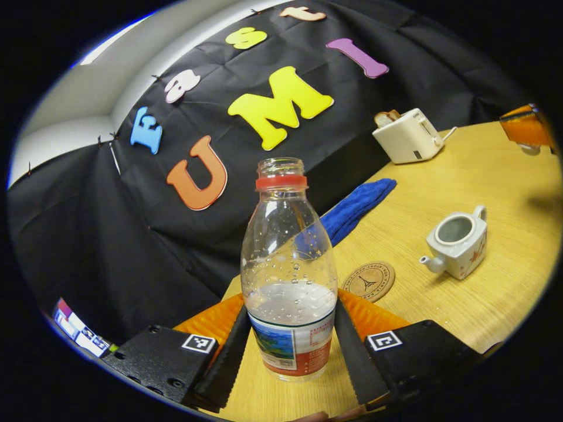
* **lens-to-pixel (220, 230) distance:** 28 inches.
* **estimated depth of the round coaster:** 9 inches.
